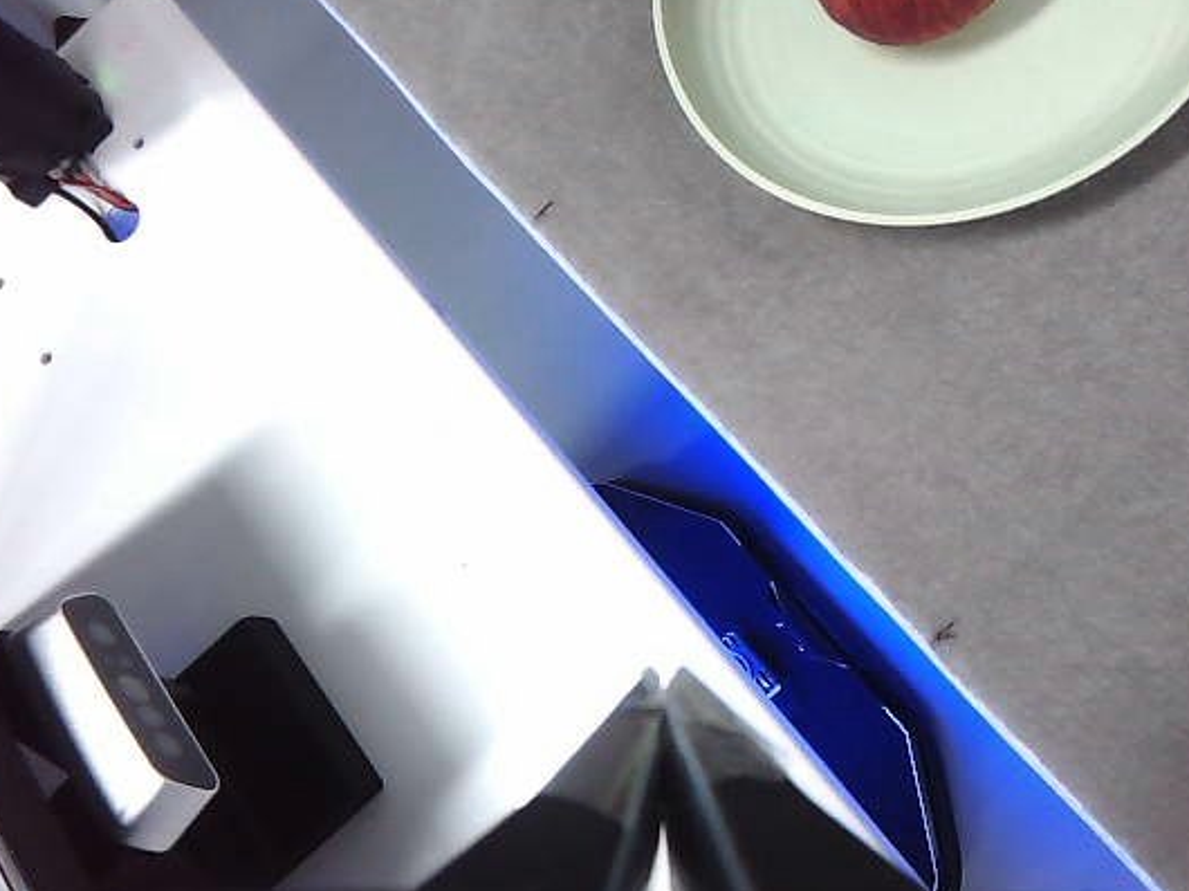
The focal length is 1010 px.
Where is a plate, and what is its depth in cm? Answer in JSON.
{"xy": [979, 122], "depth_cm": 34.8}
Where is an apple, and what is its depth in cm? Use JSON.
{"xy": [885, 5], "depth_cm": 32.9}
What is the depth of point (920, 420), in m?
0.34
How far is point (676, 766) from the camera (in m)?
0.11
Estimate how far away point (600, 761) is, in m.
0.10
